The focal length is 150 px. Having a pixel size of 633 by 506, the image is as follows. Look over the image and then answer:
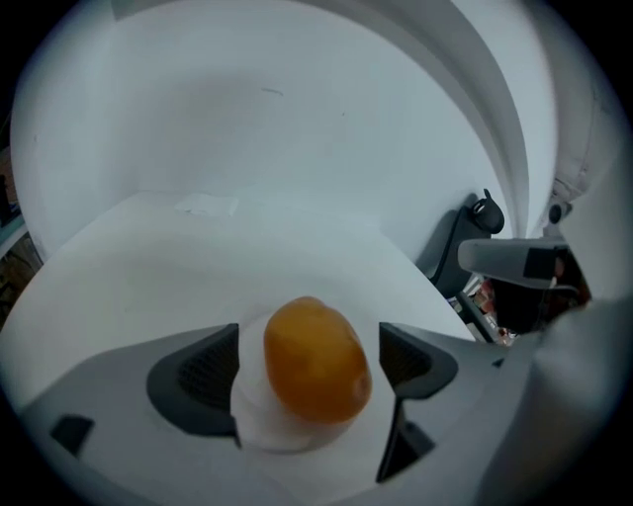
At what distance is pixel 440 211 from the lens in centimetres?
55.6

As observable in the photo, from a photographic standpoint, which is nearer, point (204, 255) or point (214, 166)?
point (204, 255)

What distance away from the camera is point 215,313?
135 mm

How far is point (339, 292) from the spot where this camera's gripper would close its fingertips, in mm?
115

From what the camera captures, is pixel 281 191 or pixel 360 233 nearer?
pixel 281 191

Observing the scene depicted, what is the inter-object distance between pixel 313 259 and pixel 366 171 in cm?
31.8

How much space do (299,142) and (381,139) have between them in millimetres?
230

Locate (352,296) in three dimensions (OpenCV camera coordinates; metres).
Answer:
(0.055, 0.068, 0.221)

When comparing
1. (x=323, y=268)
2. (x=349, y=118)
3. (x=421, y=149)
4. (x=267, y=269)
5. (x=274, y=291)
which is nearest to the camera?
(x=274, y=291)

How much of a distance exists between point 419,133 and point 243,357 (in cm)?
65.2

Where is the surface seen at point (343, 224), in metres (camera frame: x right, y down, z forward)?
(0.082, -0.084, 0.441)

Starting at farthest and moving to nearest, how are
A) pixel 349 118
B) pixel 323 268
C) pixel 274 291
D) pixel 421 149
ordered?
pixel 421 149
pixel 349 118
pixel 323 268
pixel 274 291

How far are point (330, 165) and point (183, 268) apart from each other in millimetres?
391

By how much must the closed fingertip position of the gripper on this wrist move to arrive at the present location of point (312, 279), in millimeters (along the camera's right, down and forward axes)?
(-15, -13, 116)

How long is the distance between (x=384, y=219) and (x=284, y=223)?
0.373 meters

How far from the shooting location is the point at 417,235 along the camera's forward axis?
0.612 meters

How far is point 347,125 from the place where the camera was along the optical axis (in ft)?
1.002

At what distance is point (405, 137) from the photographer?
34.2cm

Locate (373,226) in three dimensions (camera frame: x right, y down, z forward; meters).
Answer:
(0.208, -0.095, 0.521)

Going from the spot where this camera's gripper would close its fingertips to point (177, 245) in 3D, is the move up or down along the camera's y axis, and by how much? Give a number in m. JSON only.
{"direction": "up", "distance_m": 0.065}

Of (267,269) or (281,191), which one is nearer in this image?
(267,269)

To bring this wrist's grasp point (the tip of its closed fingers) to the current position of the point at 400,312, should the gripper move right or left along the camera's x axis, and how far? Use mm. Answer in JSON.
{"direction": "right", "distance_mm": 131}

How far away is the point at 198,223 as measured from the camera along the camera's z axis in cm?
24.0

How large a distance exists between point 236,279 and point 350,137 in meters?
0.413

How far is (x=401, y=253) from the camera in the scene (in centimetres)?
41.4

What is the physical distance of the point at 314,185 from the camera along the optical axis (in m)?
0.389

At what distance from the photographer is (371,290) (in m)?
0.246
